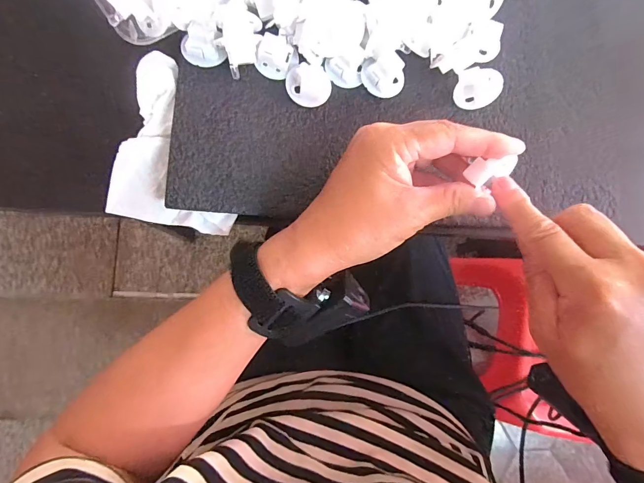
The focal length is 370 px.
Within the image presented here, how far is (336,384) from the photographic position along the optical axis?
0.365 meters

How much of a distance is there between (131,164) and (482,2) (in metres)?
0.286

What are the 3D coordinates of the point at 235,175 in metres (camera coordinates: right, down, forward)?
(-0.059, -0.045, 0.250)

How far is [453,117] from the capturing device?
284 mm

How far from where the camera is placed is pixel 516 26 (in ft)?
0.961

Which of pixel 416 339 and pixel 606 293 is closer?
pixel 606 293

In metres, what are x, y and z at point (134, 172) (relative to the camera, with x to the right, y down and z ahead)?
(-0.131, -0.048, 0.257)

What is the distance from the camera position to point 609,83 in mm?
292

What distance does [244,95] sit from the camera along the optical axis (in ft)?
0.858

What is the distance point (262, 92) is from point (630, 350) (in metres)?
0.265

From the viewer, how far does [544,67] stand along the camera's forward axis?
0.290 m

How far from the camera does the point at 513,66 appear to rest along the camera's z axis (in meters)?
0.289

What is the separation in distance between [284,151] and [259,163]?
2.0 centimetres

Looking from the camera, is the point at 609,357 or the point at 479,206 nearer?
the point at 609,357

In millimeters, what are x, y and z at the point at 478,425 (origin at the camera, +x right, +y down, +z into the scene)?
(173, 202, 405)

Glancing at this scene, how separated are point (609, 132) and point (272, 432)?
13.65 inches

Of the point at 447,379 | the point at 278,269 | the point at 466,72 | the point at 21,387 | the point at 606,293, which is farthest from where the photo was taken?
the point at 21,387

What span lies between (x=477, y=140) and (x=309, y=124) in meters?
0.119

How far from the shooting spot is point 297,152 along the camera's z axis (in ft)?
0.865

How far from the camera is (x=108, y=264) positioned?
95.7cm

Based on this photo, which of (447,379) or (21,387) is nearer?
(447,379)

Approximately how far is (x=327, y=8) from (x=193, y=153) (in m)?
0.136

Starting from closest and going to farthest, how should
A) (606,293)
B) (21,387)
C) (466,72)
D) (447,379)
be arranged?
(606,293)
(466,72)
(447,379)
(21,387)
